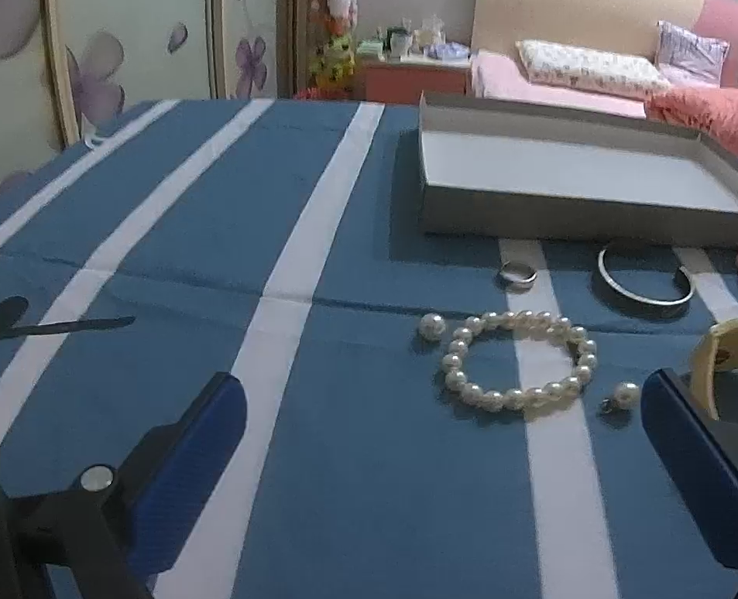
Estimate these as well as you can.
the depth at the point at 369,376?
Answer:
0.210 m
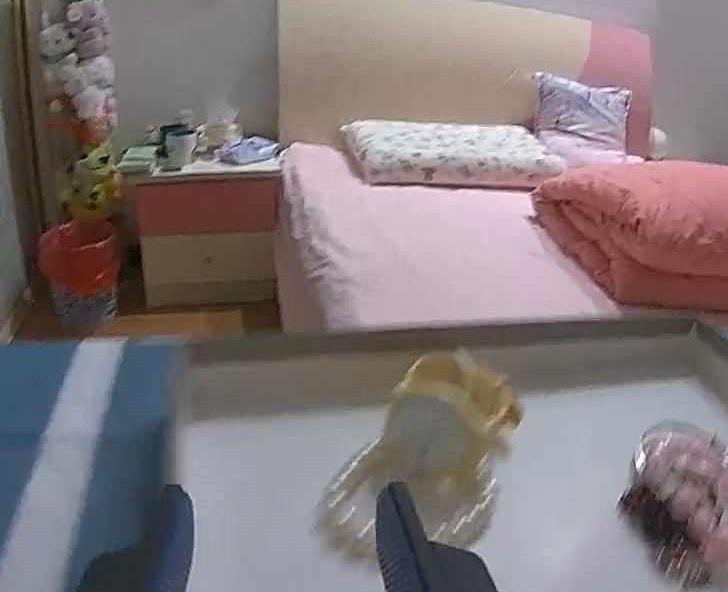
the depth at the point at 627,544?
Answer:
0.228 m
